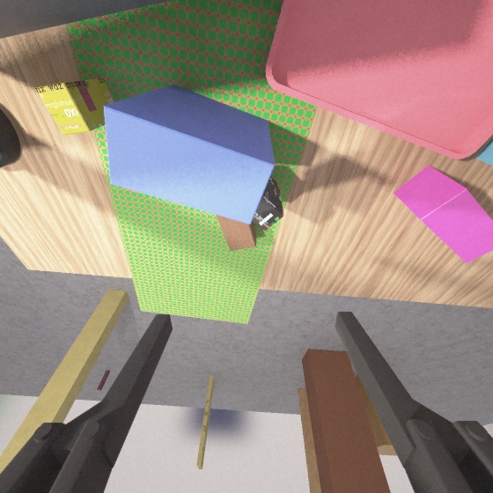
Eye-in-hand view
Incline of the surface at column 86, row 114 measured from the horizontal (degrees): 89
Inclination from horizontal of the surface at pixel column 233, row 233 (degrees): 0
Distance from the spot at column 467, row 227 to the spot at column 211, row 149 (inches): 10.8
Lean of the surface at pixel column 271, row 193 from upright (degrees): 0
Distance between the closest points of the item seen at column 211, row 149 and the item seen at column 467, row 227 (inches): 6.9
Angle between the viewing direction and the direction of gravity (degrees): 41
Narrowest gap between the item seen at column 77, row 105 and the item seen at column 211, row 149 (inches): 2.0
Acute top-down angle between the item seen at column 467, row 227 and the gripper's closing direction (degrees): 37
